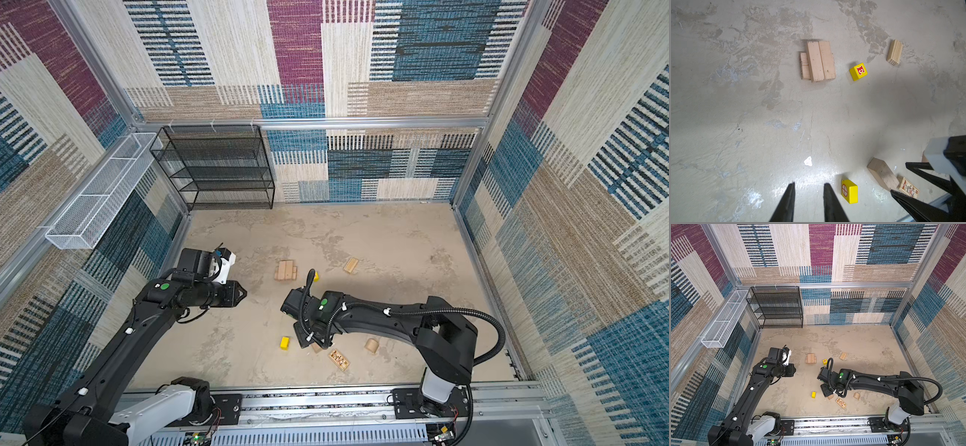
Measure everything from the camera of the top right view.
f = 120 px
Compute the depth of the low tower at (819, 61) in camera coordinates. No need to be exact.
It's 10 in away.
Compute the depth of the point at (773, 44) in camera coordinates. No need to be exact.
It's 10 in away.
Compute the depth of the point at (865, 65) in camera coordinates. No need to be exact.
It's 13 in away.
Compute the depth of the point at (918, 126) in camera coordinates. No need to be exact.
It's 15 in away.
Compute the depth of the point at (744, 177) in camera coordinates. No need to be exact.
It's 8 in away.
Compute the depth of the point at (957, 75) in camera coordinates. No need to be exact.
It's 18 in away.
